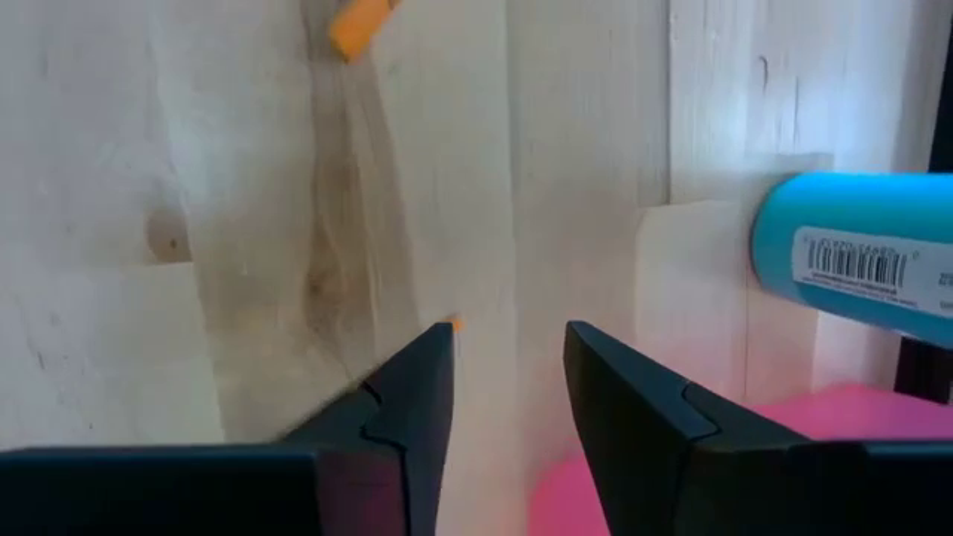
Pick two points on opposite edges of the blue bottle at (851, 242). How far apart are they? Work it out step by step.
Physical span ~ 4.6 cm
Edge pixels: (850, 318), (852, 173)
Span in the image = sqrt((852 - 850)**2 + (318 - 173)**2) = 145 px
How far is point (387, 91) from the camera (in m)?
0.129
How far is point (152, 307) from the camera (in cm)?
12.2
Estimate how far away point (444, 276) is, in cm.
14.4
